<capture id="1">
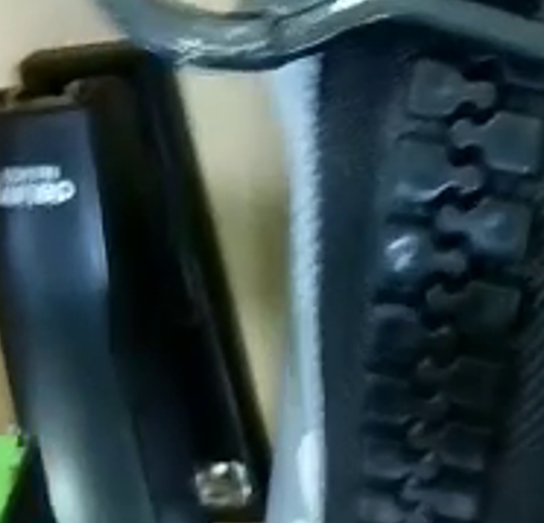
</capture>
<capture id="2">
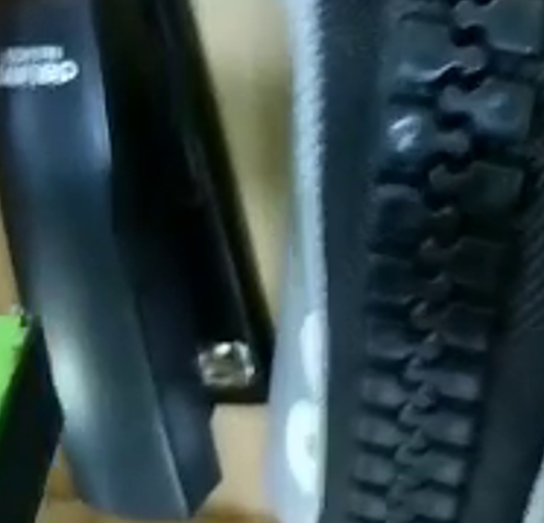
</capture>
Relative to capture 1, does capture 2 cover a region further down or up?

down

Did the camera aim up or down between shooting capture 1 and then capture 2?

down

